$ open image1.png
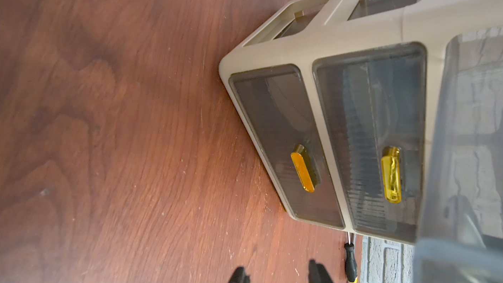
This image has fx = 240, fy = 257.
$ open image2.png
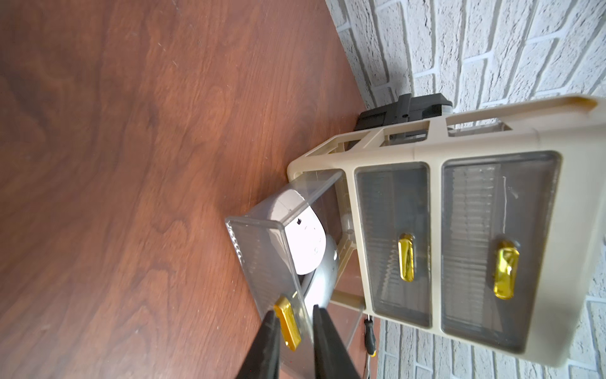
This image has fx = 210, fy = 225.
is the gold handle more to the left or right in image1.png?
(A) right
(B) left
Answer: A
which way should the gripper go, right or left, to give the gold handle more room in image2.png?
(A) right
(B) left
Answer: B
